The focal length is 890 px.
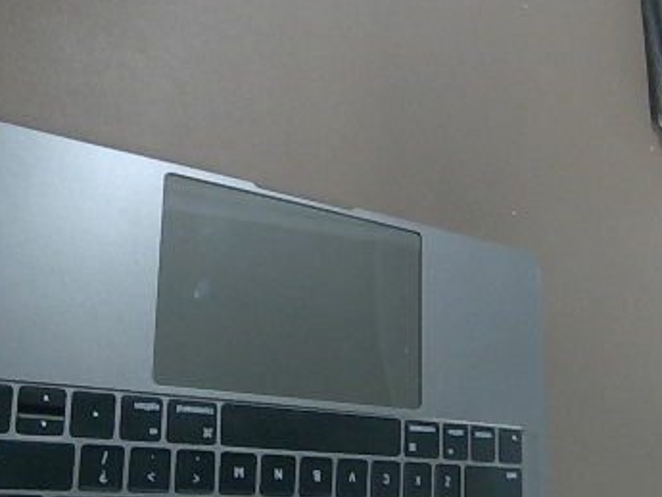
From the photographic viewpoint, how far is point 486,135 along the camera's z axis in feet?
1.60

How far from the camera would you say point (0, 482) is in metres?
0.29

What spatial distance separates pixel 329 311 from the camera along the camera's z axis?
0.39m

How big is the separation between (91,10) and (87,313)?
0.12 metres

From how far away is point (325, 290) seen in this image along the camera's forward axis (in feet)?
1.29

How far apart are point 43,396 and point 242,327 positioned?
3.46 inches

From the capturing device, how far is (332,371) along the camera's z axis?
1.272ft

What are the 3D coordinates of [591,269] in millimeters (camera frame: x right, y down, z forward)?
(150, 13, 523)

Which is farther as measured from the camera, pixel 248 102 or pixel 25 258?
pixel 248 102

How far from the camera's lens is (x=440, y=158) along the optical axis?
46.4 cm

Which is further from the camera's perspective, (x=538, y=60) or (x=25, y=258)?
(x=538, y=60)

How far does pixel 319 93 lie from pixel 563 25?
0.651ft

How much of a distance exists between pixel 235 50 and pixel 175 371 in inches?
5.79

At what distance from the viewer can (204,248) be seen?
36.2cm

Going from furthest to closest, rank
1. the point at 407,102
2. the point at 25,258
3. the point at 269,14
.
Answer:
the point at 407,102 → the point at 269,14 → the point at 25,258

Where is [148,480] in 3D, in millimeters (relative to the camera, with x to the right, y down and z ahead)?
(-68, 87, 327)

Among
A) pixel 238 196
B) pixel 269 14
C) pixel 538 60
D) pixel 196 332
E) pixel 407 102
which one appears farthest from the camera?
pixel 538 60

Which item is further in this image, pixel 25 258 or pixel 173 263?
pixel 173 263

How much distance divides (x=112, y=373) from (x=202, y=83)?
0.437ft

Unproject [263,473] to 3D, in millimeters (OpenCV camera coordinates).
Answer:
(-27, 91, 356)

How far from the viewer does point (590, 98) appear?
551mm

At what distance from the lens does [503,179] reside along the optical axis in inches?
19.34

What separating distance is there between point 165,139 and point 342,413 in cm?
13.9
